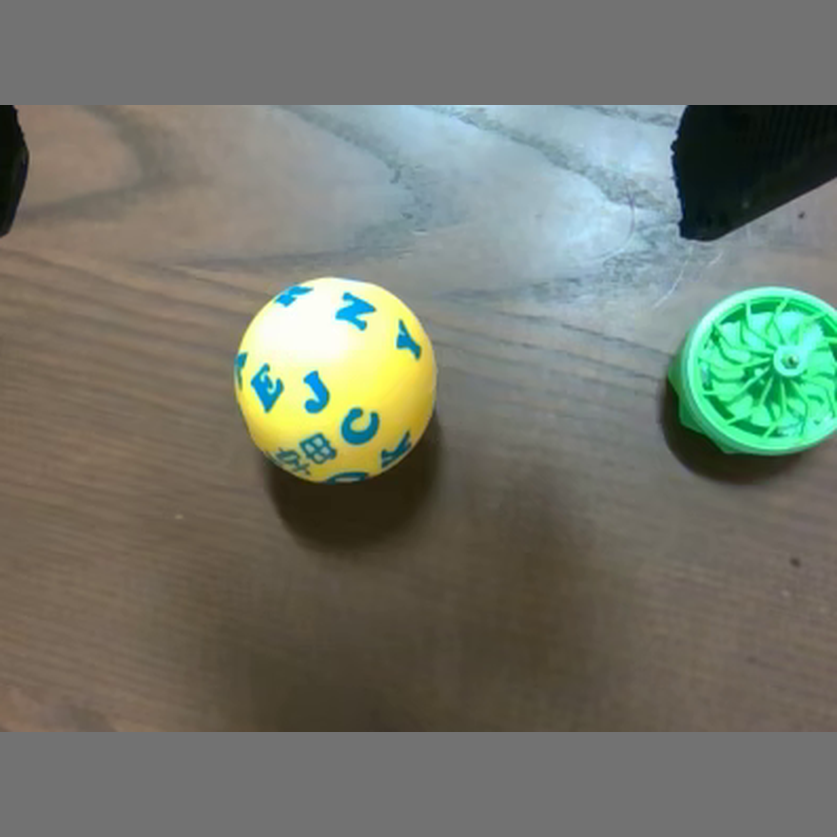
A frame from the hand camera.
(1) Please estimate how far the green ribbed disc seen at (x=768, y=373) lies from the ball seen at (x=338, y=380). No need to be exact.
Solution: Around 5 inches.
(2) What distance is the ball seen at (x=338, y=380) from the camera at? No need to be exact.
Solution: Its depth is about 8 inches.
